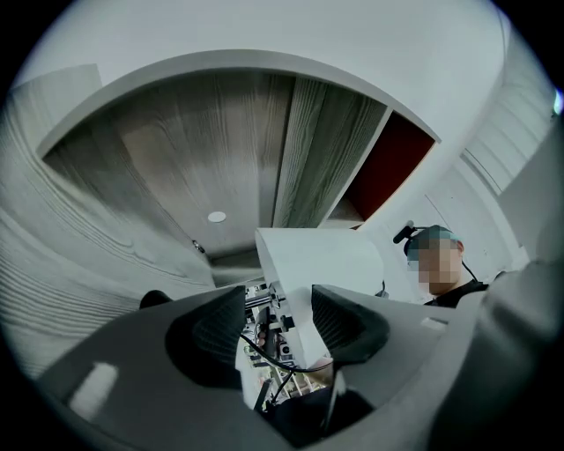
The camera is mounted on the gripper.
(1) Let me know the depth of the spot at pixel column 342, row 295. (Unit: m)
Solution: roughly 0.069 meters
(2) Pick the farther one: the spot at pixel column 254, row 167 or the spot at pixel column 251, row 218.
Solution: the spot at pixel column 251, row 218
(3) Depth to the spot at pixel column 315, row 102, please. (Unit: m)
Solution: roughly 0.167 meters
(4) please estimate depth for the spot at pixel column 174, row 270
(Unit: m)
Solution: roughly 0.241 meters
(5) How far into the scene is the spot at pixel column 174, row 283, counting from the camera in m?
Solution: roughly 0.227 meters
